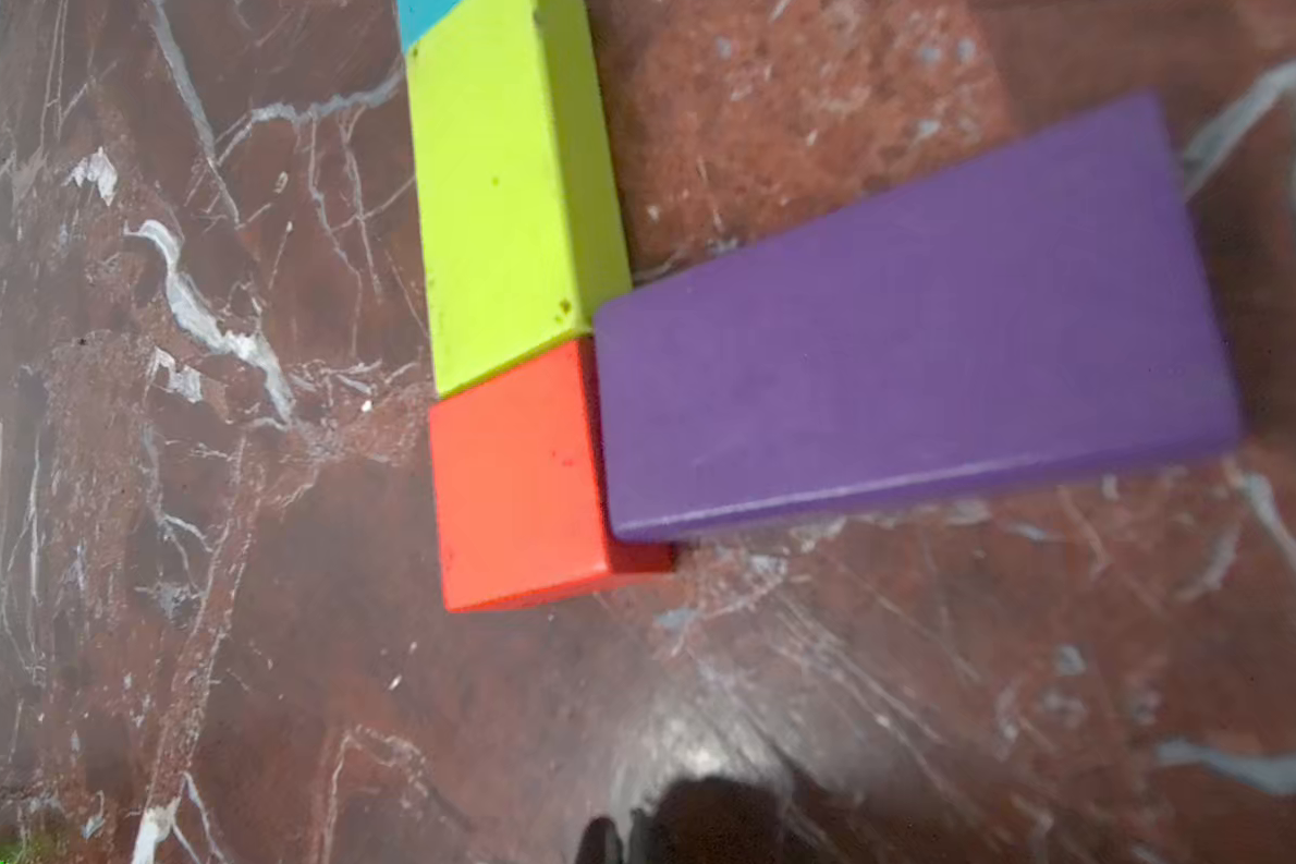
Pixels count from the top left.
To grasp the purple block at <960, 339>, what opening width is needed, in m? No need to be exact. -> I'd say 0.03 m.
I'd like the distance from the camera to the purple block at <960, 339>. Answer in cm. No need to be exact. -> That's 7 cm.
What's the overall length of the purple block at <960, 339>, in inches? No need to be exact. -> I make the purple block at <960, 339> about 2 in.
